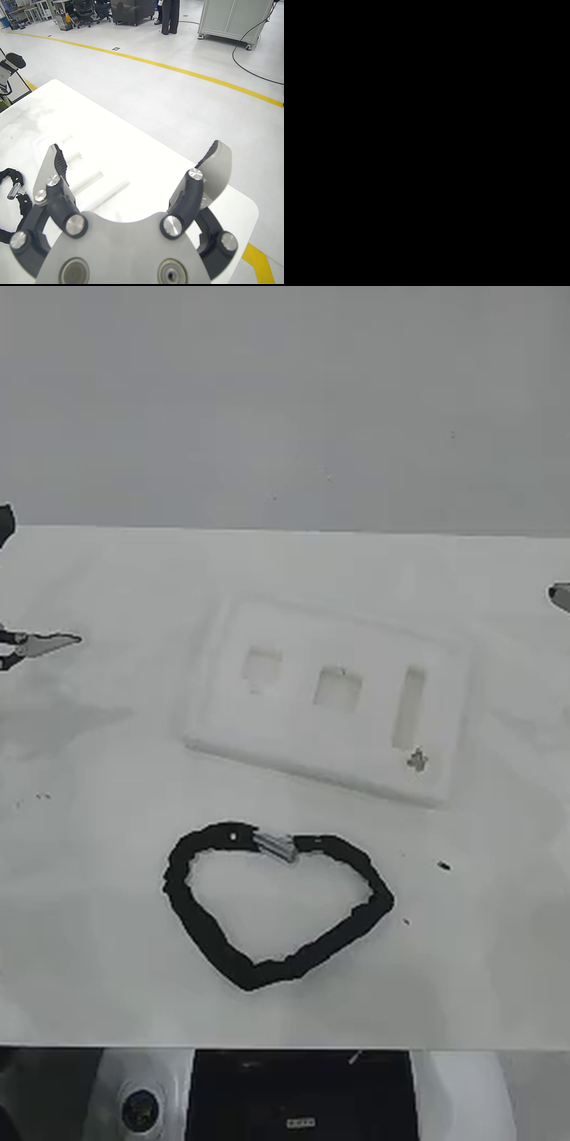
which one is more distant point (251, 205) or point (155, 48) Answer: Point (155, 48).
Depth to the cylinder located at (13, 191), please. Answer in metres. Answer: 0.31m.
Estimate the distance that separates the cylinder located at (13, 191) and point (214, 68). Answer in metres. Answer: 2.29m.
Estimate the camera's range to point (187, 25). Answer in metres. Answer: 2.91m.
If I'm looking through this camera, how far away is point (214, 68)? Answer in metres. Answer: 1.77m.
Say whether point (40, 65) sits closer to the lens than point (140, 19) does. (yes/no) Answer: Yes.
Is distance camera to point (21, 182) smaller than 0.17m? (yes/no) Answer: No.
